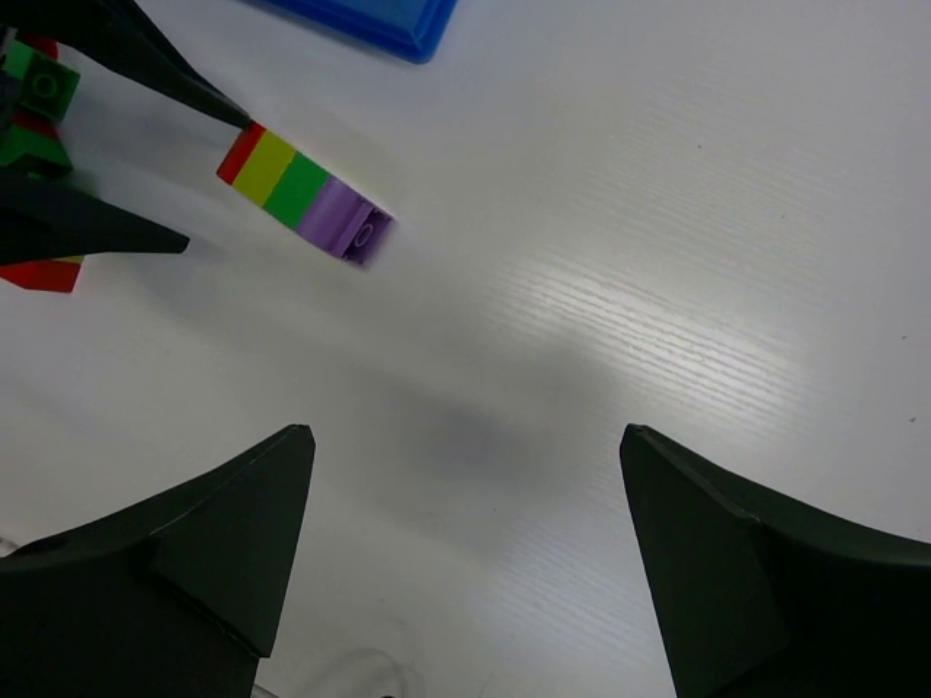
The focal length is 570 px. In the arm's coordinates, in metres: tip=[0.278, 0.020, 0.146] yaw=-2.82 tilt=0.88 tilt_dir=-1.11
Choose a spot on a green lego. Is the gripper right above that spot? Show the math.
Green lego: at (50, 83)
Going straight down, the gripper lands at: (519, 398)
Gap right in the picture ≈ -0.276 m
Gap up in the picture ≈ 0.188 m
Picture right, in the arm's axes = (cos(yaw), sin(yaw)) = (cos(-2.82), sin(-2.82)) = (-0.949, -0.316)
Picture up, in the arm's axes = (-sin(yaw), cos(yaw)) = (0.316, -0.949)
Move = gap right * picture right + gap up * picture up = -0.276 * (-0.949, -0.316) + 0.188 * (0.316, -0.949) = (0.321, -0.091) m
Target = tip + move = (0.278, 0.020) + (0.321, -0.091) = (0.599, -0.071) m
Length of the move = sqrt(0.321^2 + (-0.091)^2) = 0.334 m
Lined up (within 0.02 m)? 0.334 >= 0.02, so no
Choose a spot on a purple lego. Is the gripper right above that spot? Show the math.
Purple lego: at (341, 224)
Going straight down, the gripper lands at: (519, 398)
Gap right in the picture ≈ -0.079 m
Gap up in the picture ≈ 0.085 m
Picture right, in the arm's axes = (cos(yaw), sin(yaw)) = (cos(-2.82), sin(-2.82)) = (-0.949, -0.316)
Picture up, in the arm's axes = (-sin(yaw), cos(yaw)) = (0.316, -0.949)
Move = gap right * picture right + gap up * picture up = -0.079 * (-0.949, -0.316) + 0.085 * (0.316, -0.949) = (0.102, -0.056) m
Target = tip + move = (0.278, 0.020) + (0.102, -0.056) = (0.380, -0.036) m
Length of the move = sqrt(0.102^2 + (-0.056)^2) = 0.116 m
Lined up (within 0.02 m)? 0.116 >= 0.02, so no
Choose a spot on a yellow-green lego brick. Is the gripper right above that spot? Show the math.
Yellow-green lego brick: at (256, 181)
Going straight down, the gripper lands at: (519, 398)
Gap right in the picture ≈ -0.116 m
Gap up in the picture ≈ 0.105 m
Picture right, in the arm's axes = (cos(yaw), sin(yaw)) = (cos(-2.82), sin(-2.82)) = (-0.949, -0.316)
Picture up, in the arm's axes = (-sin(yaw), cos(yaw)) = (0.316, -0.949)
Move = gap right * picture right + gap up * picture up = -0.116 * (-0.949, -0.316) + 0.105 * (0.316, -0.949) = (0.143, -0.063) m
Target = tip + move = (0.278, 0.020) + (0.143, -0.063) = (0.421, -0.043) m
Length of the move = sqrt(0.143^2 + (-0.063)^2) = 0.156 m
Lined up (within 0.02 m)? 0.156 >= 0.02, so no
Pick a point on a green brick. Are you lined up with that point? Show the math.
Green brick: at (301, 181)
Going straight down, the gripper lands at: (519, 398)
Gap right in the picture ≈ -0.093 m
Gap up in the picture ≈ 0.104 m
Picture right, in the arm's axes = (cos(yaw), sin(yaw)) = (cos(-2.82), sin(-2.82)) = (-0.949, -0.316)
Picture up, in the arm's axes = (-sin(yaw), cos(yaw)) = (0.316, -0.949)
Move = gap right * picture right + gap up * picture up = -0.093 * (-0.949, -0.316) + 0.104 * (0.316, -0.949) = (0.121, -0.069) m
Target = tip + move = (0.278, 0.020) + (0.121, -0.069) = (0.399, -0.049) m
Length of the move = sqrt(0.121^2 + (-0.069)^2) = 0.139 m
Lined up (within 0.02 m)? 0.139 >= 0.02, so no
